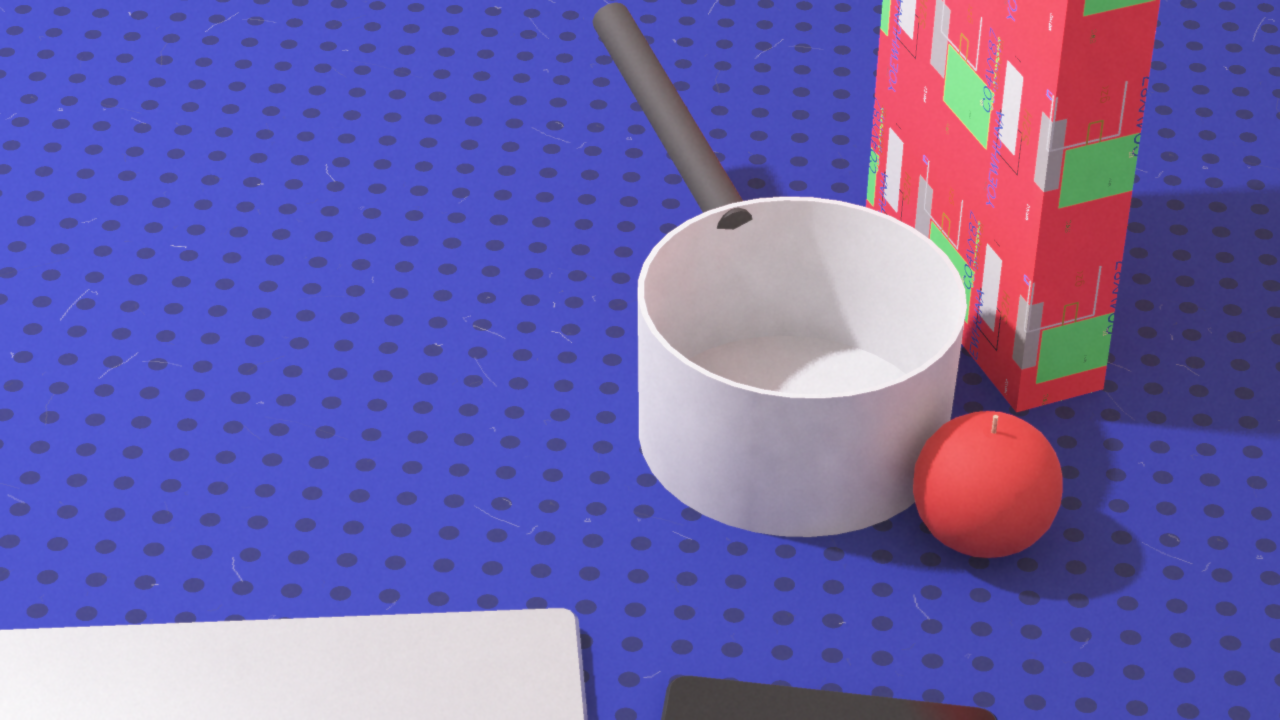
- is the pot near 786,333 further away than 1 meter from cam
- yes
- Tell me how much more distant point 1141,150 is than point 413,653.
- roughly 0.37 meters
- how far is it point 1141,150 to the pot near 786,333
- roughly 0.29 meters
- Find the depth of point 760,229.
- roughly 1.69 meters
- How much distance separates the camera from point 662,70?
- roughly 1.75 meters
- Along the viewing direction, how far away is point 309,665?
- roughly 1.52 meters
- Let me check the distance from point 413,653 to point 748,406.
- roughly 0.21 meters
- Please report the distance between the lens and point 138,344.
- roughly 1.73 meters
